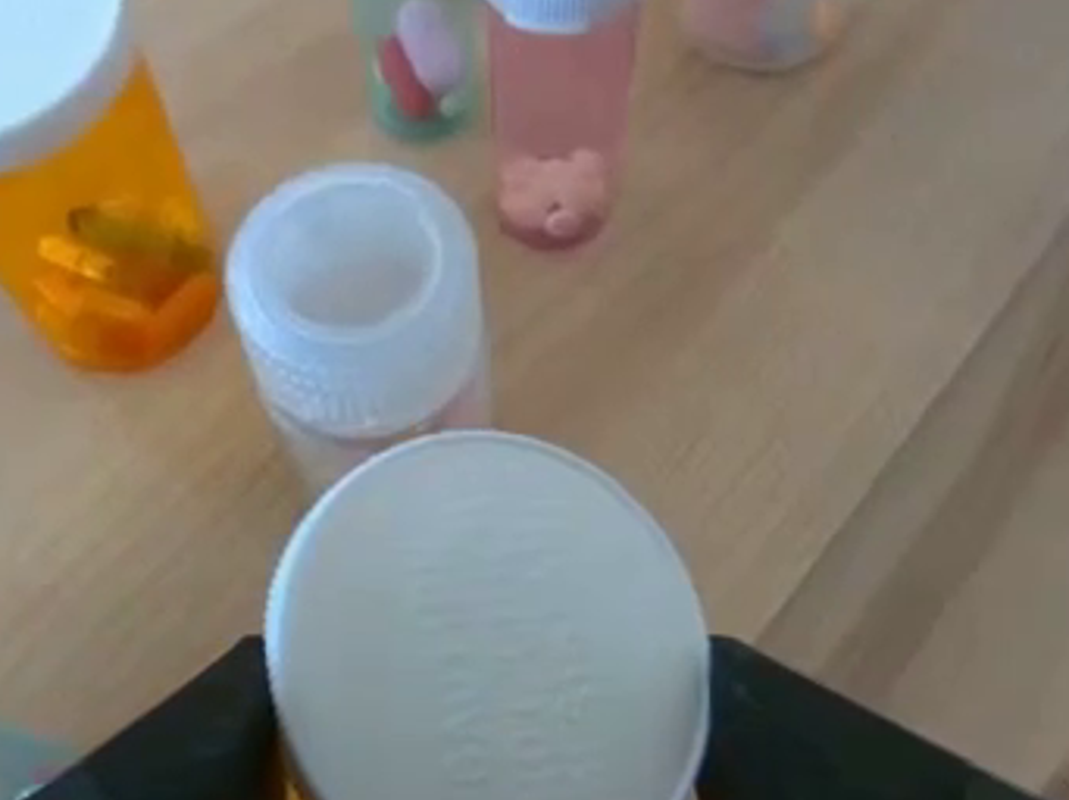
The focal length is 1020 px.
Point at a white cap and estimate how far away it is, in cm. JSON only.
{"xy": [482, 670], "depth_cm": 9.7}
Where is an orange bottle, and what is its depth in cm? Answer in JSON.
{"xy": [17, 139], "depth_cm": 13.4}
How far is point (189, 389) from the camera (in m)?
0.19
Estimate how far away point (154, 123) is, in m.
0.16
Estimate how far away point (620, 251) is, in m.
0.19
